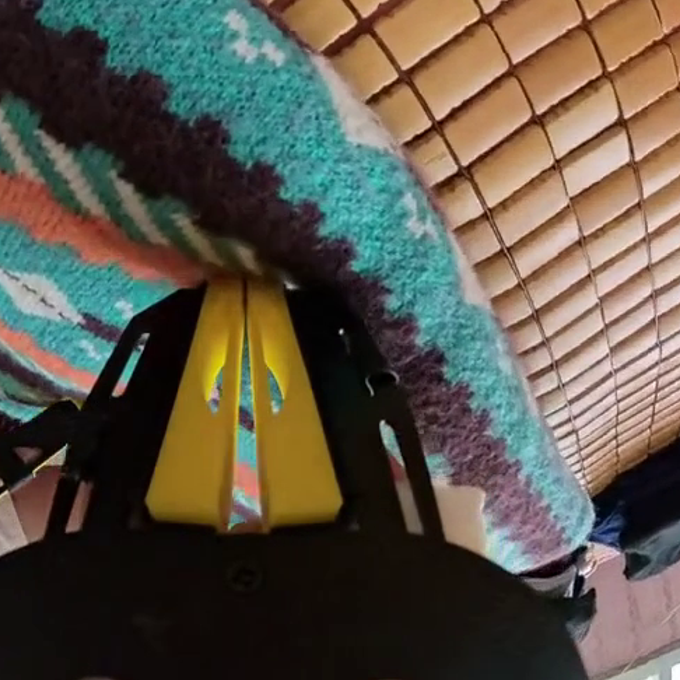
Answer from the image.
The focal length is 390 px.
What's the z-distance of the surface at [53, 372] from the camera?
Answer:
19.0cm.
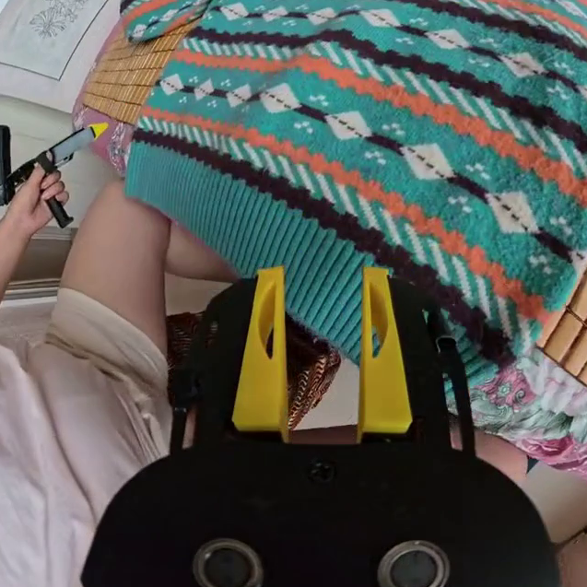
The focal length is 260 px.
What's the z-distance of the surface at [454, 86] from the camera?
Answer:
14.7cm.
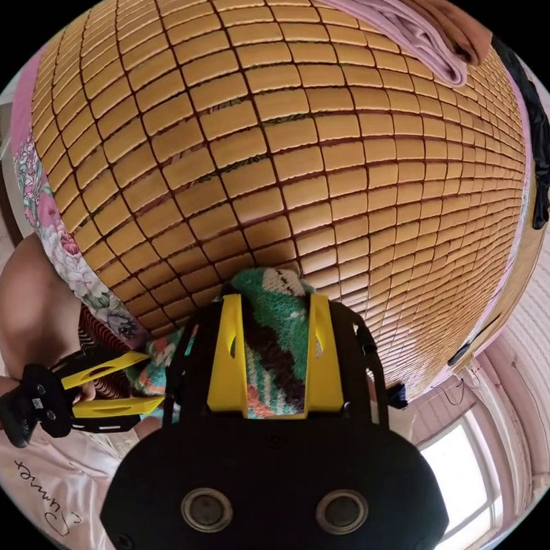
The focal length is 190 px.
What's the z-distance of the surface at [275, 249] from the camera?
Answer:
14.7cm.
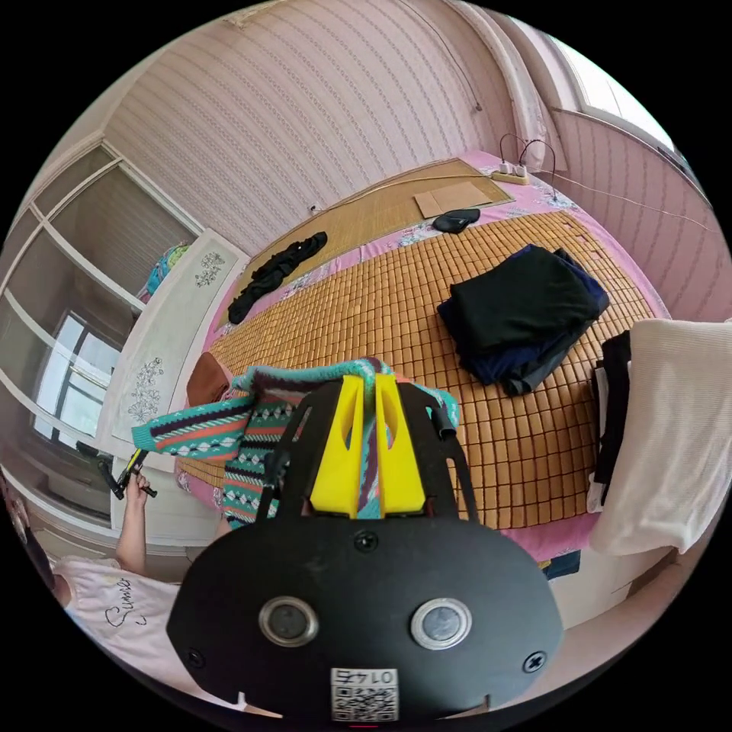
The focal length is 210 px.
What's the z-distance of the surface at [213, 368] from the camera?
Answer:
85.9cm.
